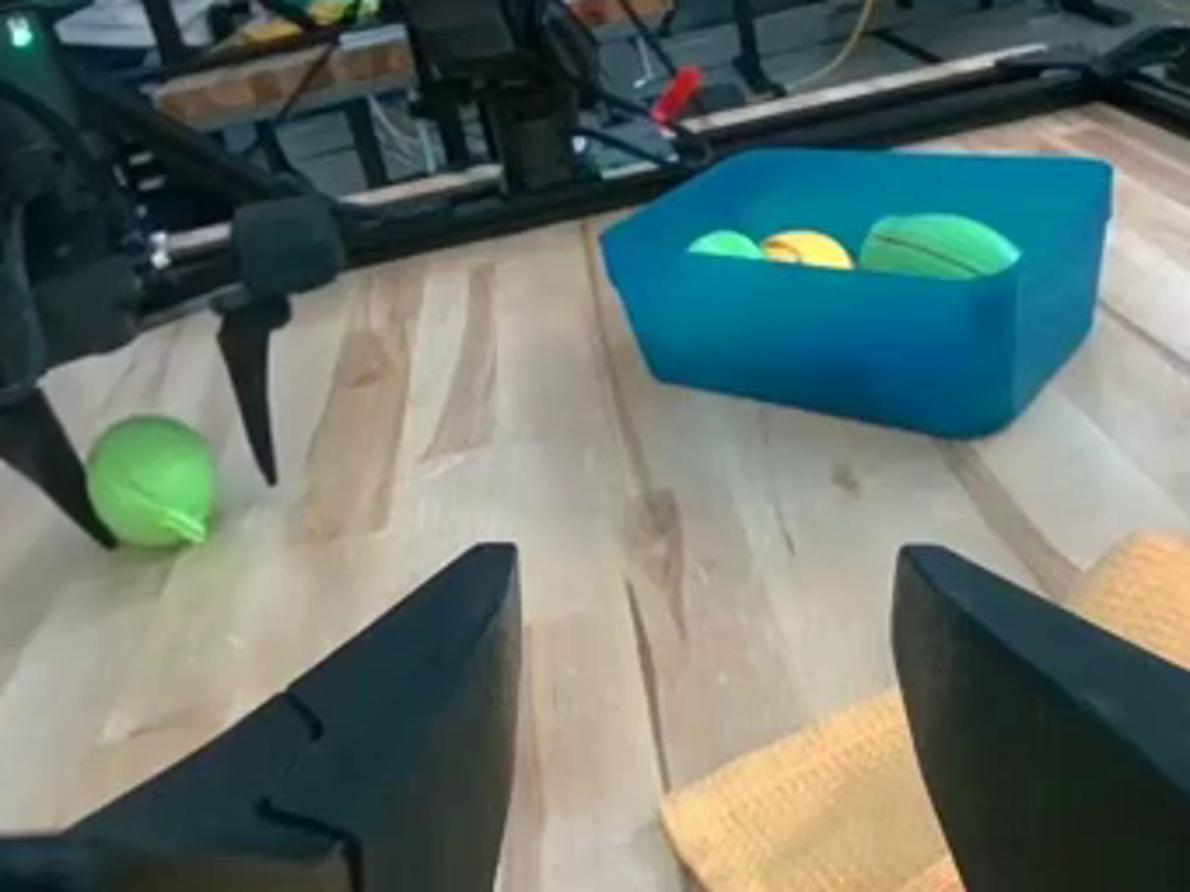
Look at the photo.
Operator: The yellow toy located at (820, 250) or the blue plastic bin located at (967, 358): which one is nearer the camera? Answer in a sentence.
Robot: Out of the yellow toy located at (820, 250) and the blue plastic bin located at (967, 358), closest to the camera is the blue plastic bin.
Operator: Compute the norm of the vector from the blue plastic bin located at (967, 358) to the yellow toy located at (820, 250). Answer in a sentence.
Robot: From the blue plastic bin located at (967, 358) to the yellow toy located at (820, 250) it is 10.3 cm.
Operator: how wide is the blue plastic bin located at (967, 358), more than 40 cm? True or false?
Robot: False.
